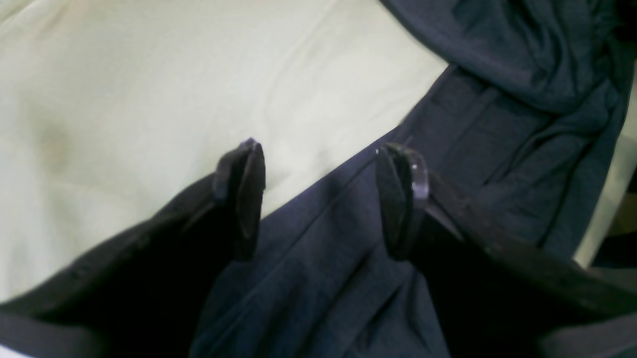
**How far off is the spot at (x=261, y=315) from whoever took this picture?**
17.5 centimetres

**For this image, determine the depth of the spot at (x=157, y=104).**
19.8 centimetres

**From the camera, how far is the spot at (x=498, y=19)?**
27.0 centimetres

